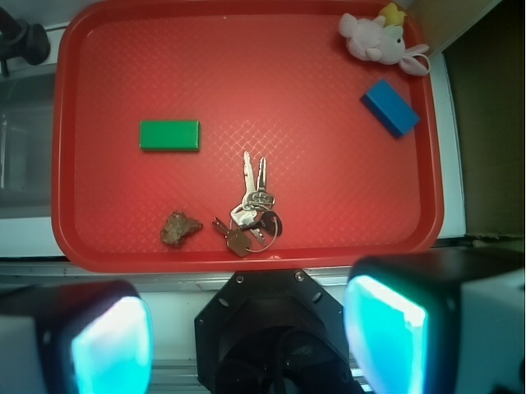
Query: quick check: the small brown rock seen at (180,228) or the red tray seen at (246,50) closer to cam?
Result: the small brown rock
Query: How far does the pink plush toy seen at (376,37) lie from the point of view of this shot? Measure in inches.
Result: ~10 inches
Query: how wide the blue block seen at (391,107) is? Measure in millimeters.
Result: ~35 millimeters
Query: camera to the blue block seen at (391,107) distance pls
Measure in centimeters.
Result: ~28 centimeters
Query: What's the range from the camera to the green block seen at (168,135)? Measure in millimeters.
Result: ~275 millimeters
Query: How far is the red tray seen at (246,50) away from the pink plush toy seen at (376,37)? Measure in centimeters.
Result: ~14 centimeters
